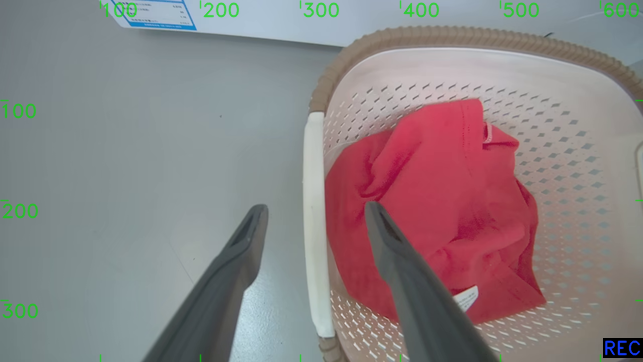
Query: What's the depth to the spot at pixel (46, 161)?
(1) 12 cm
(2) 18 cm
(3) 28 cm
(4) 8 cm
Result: 2
